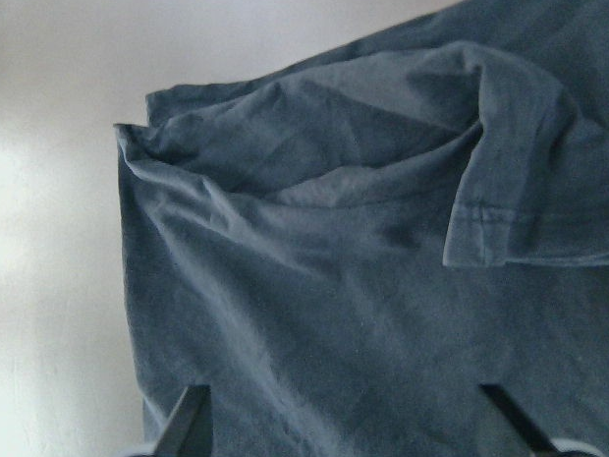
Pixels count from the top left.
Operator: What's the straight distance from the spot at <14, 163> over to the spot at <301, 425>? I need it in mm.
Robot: It's about 469 mm.
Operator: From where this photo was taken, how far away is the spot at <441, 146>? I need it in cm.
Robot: About 24.9 cm.
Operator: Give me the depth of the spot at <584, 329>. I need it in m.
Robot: Approximately 0.203 m.
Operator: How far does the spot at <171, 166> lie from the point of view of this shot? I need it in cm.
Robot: Depth: 35.2 cm.
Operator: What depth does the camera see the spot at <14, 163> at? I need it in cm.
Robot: 53.0 cm, roughly.
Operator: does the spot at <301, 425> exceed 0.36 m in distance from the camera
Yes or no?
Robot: no
